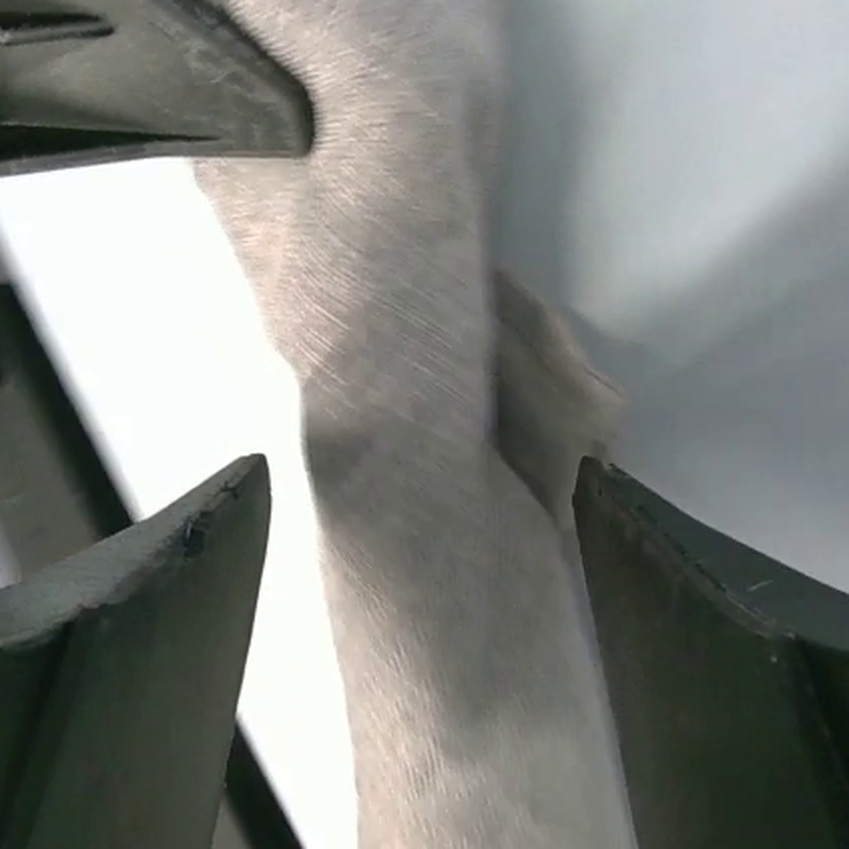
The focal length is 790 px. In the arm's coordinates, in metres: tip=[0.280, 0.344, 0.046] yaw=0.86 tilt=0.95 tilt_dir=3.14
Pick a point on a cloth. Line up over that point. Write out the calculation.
Cloth: at (484, 747)
Where the gripper would land: (411, 462)
Gap right in the picture ≈ 0.013 m
Gap up in the picture ≈ -0.060 m
Picture right, in the arm's axes = (cos(yaw), sin(yaw)) = (cos(0.86), sin(0.86)) = (0.652, 0.758)
Picture up, in the arm's axes = (-sin(yaw), cos(yaw)) = (-0.758, 0.652)
Move = gap right × picture right + gap up × picture up = 0.013 × (0.652, 0.758) + (-0.060) × (-0.758, 0.652) = (0.054, -0.029) m
Target = tip + move = (0.280, 0.344) + (0.054, -0.029) = (0.334, 0.315) m
Distance to move = √(0.054² + (-0.029)²) = 0.061 m
Lined up to begin with (within 0.02 m)? 0.061 ≥ 0.02, so no
